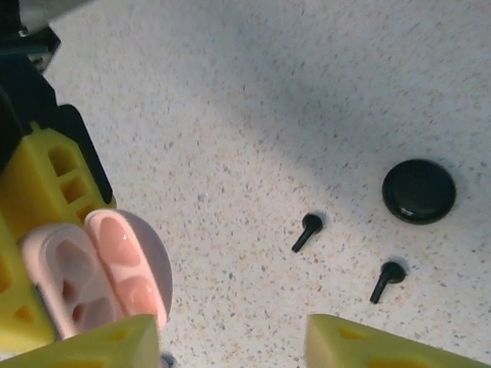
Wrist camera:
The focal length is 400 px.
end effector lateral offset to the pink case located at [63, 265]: left: 5 centimetres
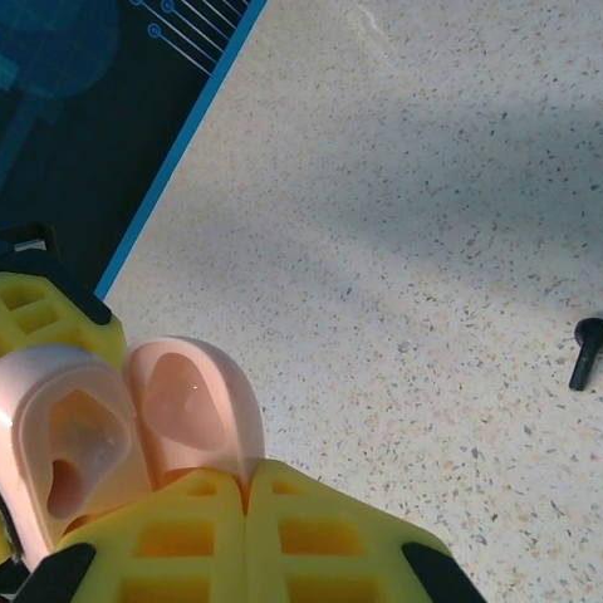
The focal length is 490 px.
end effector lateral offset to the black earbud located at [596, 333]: right: 15 centimetres
